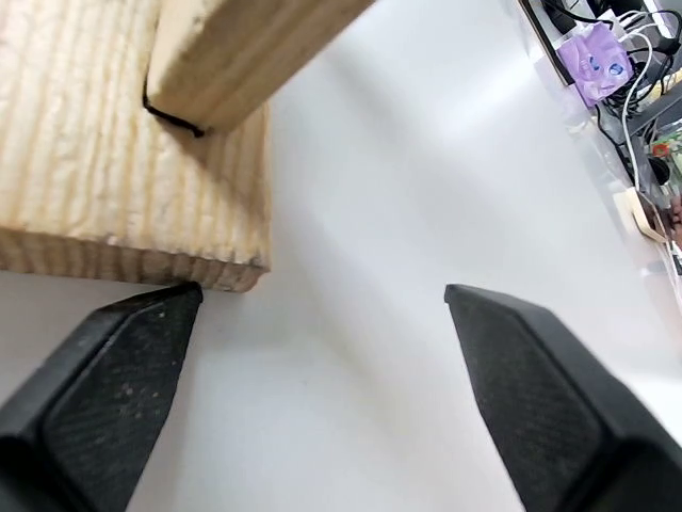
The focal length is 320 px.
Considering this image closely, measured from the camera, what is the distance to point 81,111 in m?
0.070

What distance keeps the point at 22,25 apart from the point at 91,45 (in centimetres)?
1.4

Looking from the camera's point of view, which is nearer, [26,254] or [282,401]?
[26,254]

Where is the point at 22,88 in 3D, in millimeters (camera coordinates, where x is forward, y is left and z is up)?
(65, 65, 39)

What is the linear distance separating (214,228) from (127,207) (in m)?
0.018

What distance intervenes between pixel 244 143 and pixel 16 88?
0.048m

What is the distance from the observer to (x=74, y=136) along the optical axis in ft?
0.224

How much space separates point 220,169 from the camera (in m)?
0.084

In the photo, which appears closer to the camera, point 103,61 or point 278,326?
point 103,61

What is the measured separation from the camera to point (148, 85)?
0.250ft

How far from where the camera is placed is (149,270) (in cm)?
8.0

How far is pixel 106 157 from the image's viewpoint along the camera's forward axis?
70 millimetres

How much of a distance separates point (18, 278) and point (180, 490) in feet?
0.201

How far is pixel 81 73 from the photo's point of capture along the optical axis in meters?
0.073

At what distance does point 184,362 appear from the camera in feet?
0.287

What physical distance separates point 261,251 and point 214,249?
0.040 feet

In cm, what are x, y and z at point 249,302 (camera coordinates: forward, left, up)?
(10.2, 2.7, -0.9)

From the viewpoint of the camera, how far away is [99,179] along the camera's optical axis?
68 millimetres

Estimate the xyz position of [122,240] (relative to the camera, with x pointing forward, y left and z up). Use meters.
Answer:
(0.068, 0.045, 0.007)

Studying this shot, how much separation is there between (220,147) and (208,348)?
2.16 inches

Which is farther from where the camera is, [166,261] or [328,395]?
[328,395]
